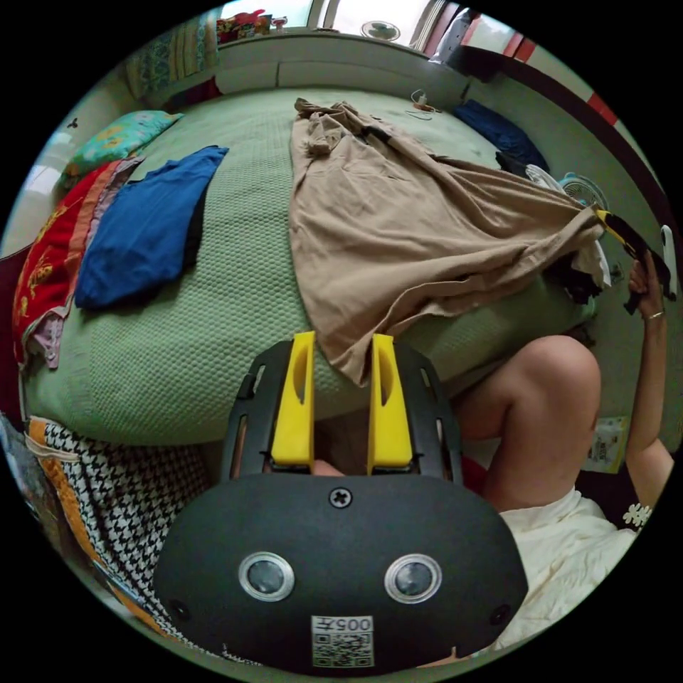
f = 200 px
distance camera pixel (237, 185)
27.7cm or so.
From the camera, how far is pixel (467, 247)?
32.0cm or so.
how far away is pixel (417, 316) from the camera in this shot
It's 28.5cm away.
